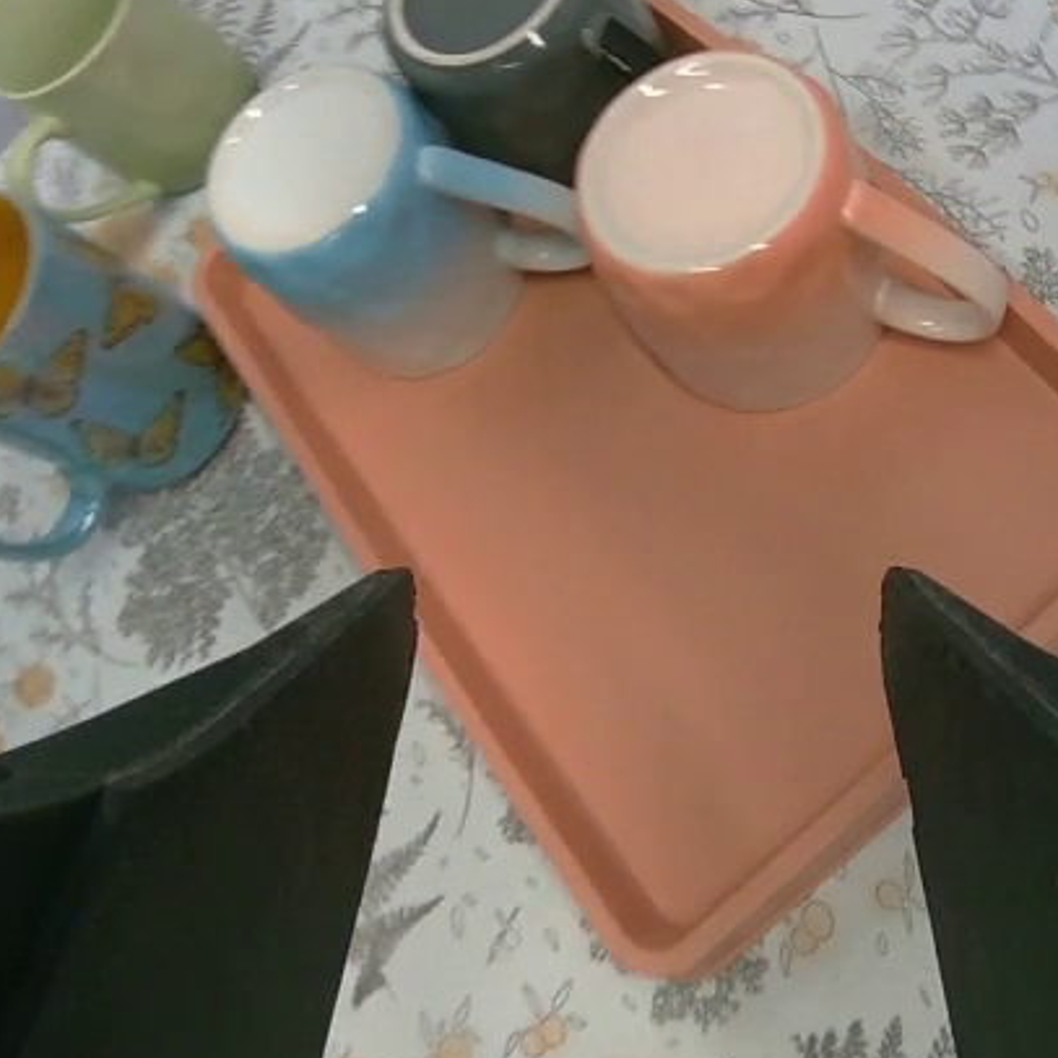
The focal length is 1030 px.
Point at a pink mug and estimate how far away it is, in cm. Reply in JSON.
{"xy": [723, 214], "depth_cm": 27.9}
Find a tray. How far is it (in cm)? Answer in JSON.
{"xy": [648, 565], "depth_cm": 35.3}
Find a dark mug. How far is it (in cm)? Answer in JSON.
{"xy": [523, 27], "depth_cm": 32.5}
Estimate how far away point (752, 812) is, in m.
0.317
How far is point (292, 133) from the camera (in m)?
0.339
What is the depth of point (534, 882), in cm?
34.9
